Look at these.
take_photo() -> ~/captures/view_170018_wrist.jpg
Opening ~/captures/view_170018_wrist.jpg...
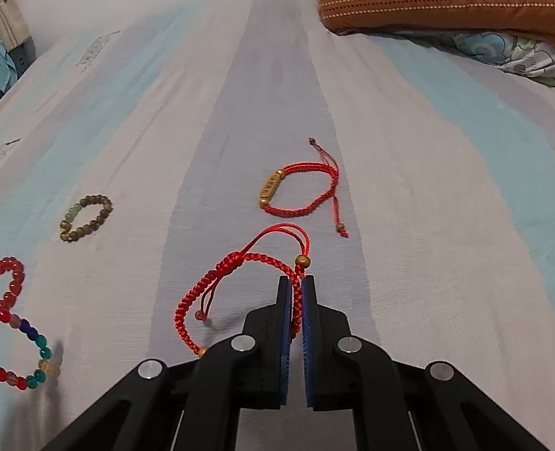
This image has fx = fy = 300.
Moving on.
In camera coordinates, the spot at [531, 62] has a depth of 37 cm.
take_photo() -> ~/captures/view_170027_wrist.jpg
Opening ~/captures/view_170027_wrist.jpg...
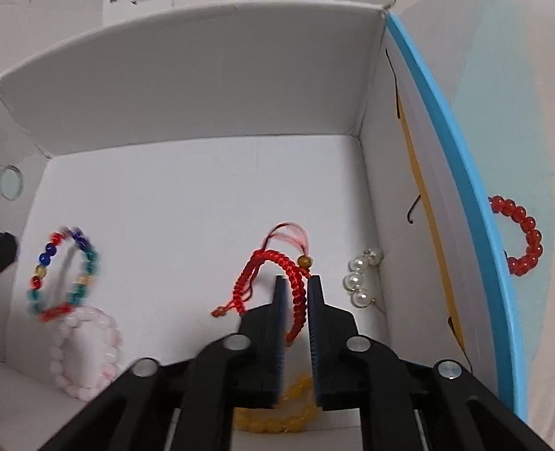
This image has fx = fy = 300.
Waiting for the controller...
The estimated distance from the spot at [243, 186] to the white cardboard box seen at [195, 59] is 10 cm.
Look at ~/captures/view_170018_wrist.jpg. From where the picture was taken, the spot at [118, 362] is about 16 cm away.
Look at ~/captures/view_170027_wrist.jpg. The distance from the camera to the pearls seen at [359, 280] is 18 cm.
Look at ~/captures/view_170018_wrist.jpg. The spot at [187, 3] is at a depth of 81 cm.
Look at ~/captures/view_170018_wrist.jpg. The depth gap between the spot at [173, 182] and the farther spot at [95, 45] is 45 cm.
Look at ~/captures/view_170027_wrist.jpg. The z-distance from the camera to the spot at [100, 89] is 18 cm.
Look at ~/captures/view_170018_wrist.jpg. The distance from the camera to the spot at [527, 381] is 12 cm.
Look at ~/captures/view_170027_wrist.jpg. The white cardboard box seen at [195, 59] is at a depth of 17 cm.
